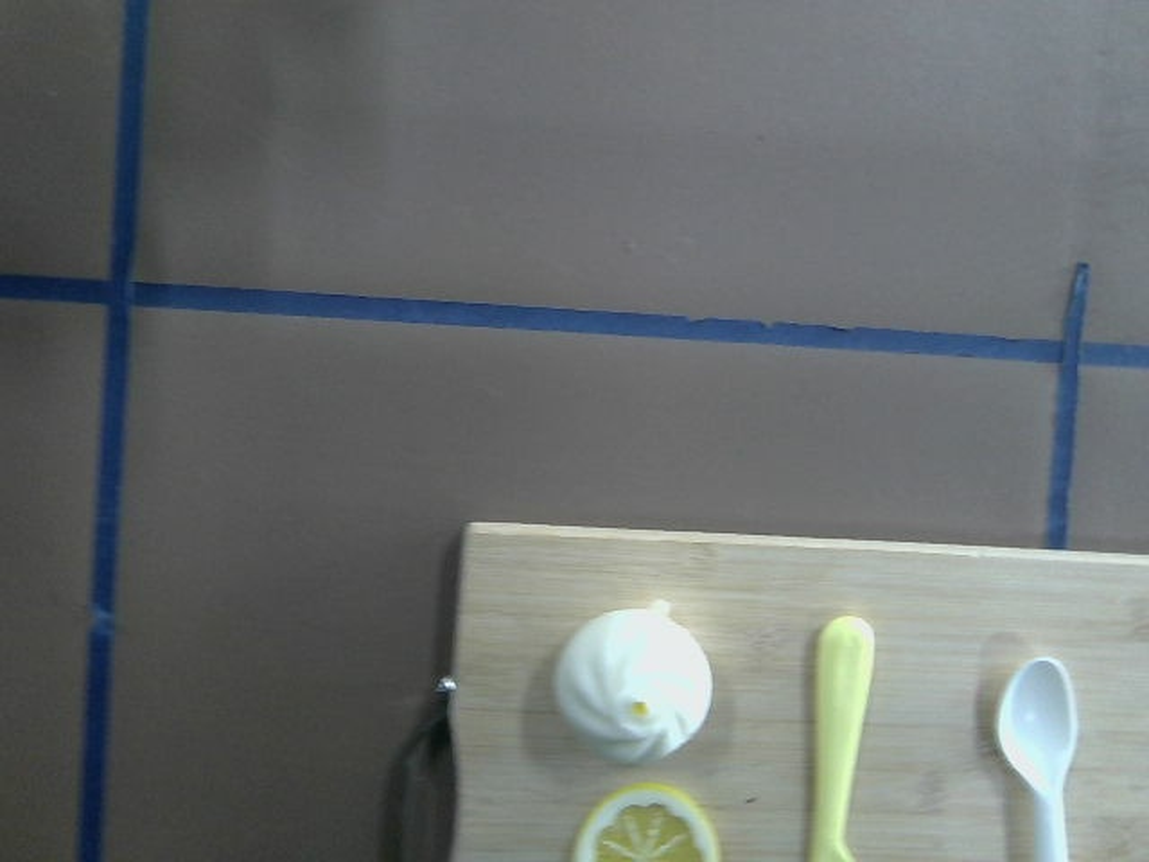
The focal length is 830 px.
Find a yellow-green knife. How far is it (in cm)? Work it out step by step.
Pixel: (844, 672)
Opposite edges: (815, 738), (859, 740)
Span in the image = √((859 - 815)² + (740 - 738)²) = 44 px
Real span ≈ 1.6 cm
Depth = focal length · real span / span in the image = 830 · 1.6 / 44 = 30.2 cm
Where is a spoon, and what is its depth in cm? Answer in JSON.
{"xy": [1038, 710], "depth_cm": 30.0}
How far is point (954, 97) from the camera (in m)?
0.32
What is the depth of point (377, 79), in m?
0.31
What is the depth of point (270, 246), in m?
0.30
